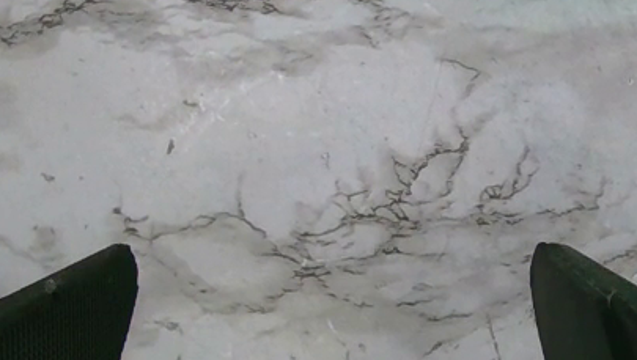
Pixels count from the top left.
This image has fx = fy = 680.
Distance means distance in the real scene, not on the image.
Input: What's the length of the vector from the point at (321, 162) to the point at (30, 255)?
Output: approx 5.2 inches
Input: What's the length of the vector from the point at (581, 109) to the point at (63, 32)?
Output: approx 8.3 inches
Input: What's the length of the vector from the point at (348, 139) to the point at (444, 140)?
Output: approx 1.5 inches
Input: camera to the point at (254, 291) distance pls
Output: Its depth is about 11.2 inches.
